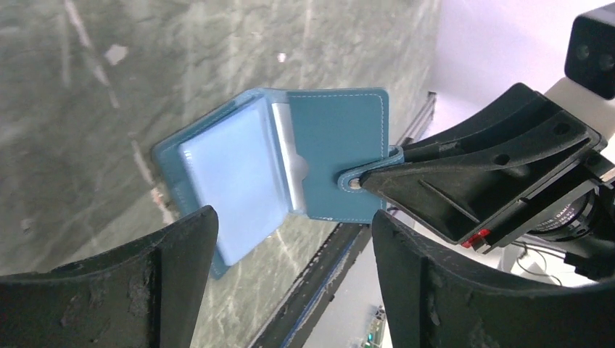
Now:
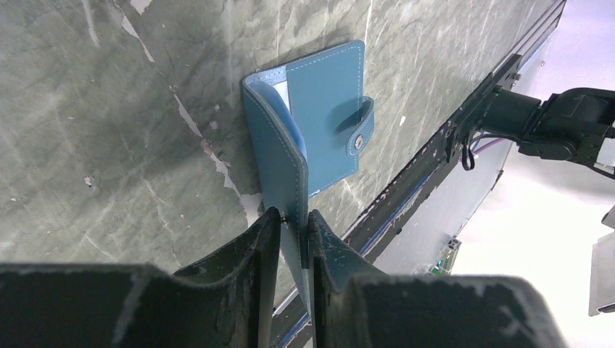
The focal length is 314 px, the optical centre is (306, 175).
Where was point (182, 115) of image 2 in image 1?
[137, 161]
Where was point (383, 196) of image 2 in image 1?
[316, 259]
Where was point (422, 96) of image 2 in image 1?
hidden
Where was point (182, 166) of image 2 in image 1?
[129, 214]
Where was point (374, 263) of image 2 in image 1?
[311, 335]
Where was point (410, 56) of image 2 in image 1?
hidden
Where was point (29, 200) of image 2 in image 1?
out of view
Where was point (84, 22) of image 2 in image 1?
[60, 65]
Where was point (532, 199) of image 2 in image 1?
hidden
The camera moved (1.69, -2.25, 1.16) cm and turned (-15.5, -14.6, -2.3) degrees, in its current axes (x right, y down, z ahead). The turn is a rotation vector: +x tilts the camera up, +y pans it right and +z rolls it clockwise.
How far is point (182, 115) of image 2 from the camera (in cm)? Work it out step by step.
In image 1: (137, 161)
Lens distortion: small
Without the rotation = (137, 161) rotated by (15.5, 14.6, 2.3) degrees = (227, 73)
Shift in x = 227 - 182 = 45 px
Pixels from centre = 227 - 306 = -79 px
Depth = (focal length × move right - pixels from centre × move ahead) / shift = (314 × 1.69 - (-79) × 1.16) / 45 = (530.66 - (-91.64)) / 45 = 622.3 / 45 = 13.8 cm
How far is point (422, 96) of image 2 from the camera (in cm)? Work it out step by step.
In image 1: hidden, so can't triangulate
Depth ≈ 31.1 cm
